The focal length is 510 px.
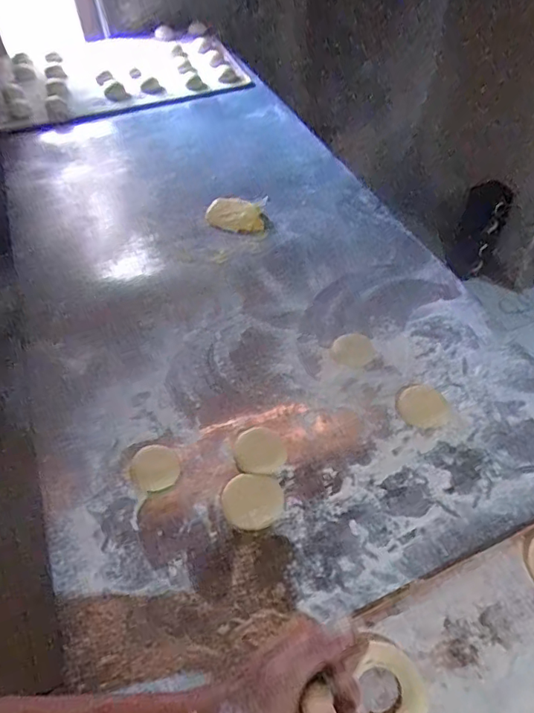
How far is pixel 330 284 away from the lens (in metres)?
0.789

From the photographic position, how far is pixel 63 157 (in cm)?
116.0

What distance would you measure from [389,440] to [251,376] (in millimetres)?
197

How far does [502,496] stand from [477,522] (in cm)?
4.5

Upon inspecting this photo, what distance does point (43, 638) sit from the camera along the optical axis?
0.472 meters

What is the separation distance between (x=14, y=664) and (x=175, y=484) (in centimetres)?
21.6

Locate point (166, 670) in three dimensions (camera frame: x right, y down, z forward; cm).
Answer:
(-9.0, 28.2, 46.0)

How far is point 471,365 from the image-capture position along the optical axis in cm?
67.2

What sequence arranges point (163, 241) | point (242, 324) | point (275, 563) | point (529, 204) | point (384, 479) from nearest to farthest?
point (275, 563) → point (384, 479) → point (242, 324) → point (163, 241) → point (529, 204)

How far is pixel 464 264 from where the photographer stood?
207.2 centimetres

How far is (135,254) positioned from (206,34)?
1013 mm

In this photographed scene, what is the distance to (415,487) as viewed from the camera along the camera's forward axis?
571 mm

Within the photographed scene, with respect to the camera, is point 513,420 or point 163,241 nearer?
point 513,420

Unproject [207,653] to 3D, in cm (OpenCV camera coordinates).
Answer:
(-5.5, 27.2, 46.8)

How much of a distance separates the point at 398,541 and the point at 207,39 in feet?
5.005

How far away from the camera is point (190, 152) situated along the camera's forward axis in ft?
3.552

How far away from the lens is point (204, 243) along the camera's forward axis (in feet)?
2.846

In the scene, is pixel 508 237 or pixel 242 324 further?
pixel 508 237

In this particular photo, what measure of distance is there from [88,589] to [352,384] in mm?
382

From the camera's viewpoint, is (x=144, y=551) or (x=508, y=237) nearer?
(x=144, y=551)

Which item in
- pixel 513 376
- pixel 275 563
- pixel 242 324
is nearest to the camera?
pixel 275 563

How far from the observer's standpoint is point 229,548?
0.530 metres

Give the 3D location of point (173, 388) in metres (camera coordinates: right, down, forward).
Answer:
(-0.122, 0.041, 0.670)
